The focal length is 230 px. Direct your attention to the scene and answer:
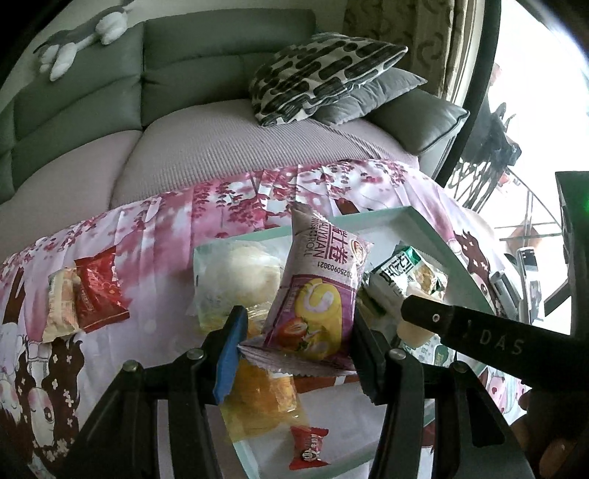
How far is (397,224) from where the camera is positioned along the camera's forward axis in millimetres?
300

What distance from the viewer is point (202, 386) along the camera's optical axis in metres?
0.065

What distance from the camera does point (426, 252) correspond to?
0.269 metres

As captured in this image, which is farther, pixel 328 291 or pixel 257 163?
pixel 257 163

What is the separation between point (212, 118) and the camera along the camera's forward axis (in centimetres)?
50.3

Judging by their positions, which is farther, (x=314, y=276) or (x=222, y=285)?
(x=222, y=285)

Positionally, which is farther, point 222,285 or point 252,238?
point 252,238

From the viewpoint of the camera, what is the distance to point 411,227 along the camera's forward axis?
29.3 cm

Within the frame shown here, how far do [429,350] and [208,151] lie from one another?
465 mm

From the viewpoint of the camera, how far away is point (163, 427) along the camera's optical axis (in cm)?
12.4

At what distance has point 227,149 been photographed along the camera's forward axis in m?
0.396

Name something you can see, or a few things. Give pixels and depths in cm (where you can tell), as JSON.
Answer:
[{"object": "plush toy", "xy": [81, 33]}, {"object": "red packet", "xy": [98, 290]}, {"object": "bread bun packet", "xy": [235, 279], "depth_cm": 17.3}, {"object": "purple swiss-roll packet", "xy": [316, 294], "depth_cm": 10.4}, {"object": "orange snack bag", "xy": [265, 401], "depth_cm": 12.2}, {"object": "beige packet", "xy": [61, 303]}]

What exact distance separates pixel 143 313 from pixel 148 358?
49mm

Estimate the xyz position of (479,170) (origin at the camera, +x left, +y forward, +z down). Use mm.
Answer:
(-1263, 1065, -568)

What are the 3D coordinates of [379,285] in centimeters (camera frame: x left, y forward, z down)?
(-7.3, 18.2, 2.7)

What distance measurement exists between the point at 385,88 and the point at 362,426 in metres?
0.734

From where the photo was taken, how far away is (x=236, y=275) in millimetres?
174

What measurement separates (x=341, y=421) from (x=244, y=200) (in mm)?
286
